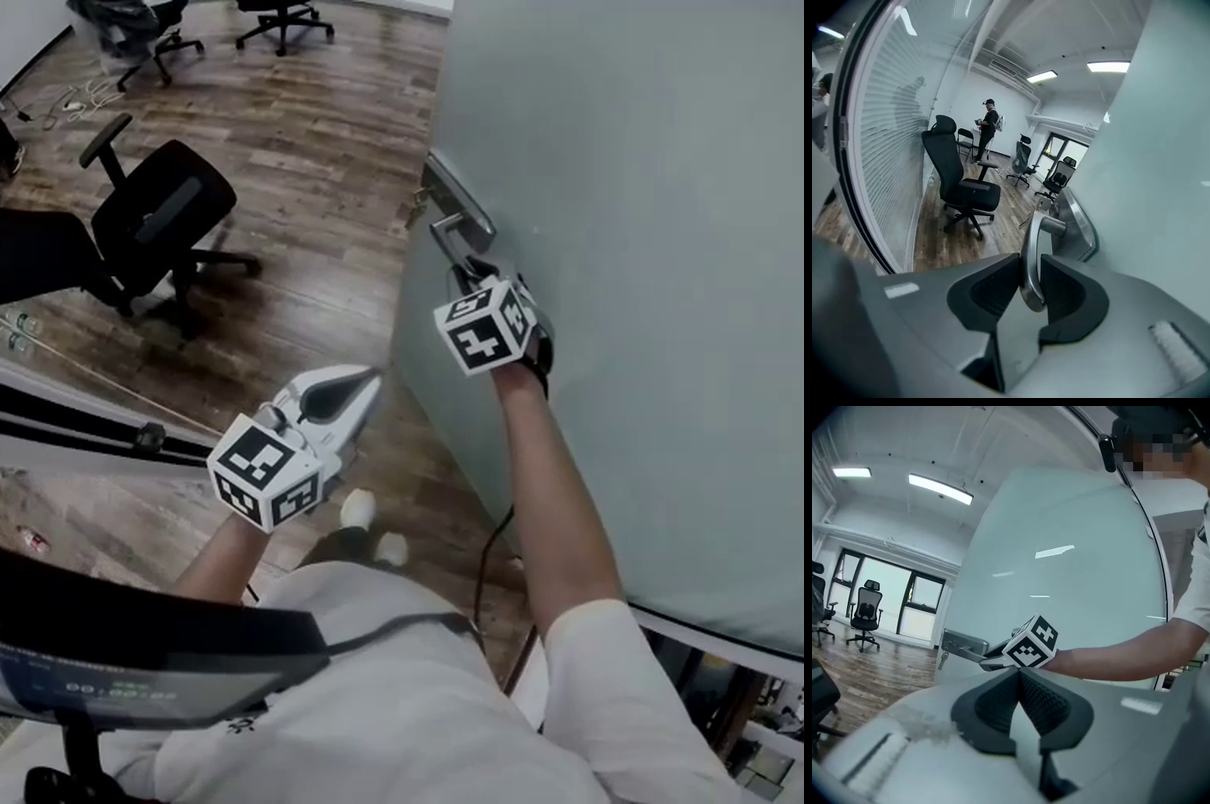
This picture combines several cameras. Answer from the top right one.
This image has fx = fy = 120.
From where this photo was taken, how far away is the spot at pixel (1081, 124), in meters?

Roughly 2.060 m.

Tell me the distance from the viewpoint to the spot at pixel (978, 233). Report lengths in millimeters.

The spot at pixel (978, 233) sits about 1299 mm away.

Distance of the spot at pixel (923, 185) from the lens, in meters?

About 1.367 m from the camera.

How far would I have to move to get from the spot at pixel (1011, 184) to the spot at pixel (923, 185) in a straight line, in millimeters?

Looks like 1724 mm.

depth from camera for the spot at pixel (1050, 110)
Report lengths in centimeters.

The camera is 327.7 cm from the spot at pixel (1050, 110).

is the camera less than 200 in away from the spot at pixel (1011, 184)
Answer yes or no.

Yes

